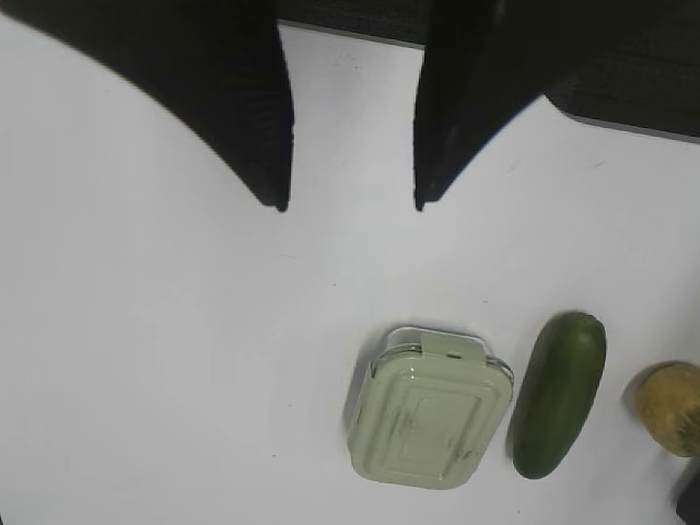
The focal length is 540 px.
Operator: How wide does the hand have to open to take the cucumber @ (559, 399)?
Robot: 5.8 cm
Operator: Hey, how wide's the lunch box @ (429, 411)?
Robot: 11.0 cm
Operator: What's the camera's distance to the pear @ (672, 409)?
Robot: 40.3 cm
